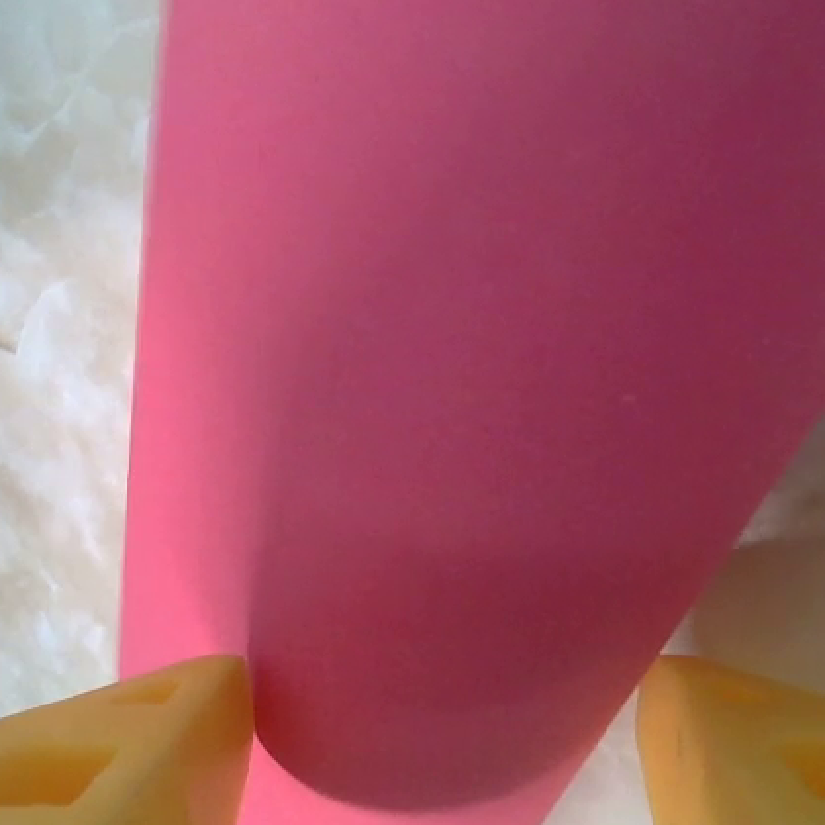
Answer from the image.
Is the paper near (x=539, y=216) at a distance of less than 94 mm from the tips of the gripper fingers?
yes

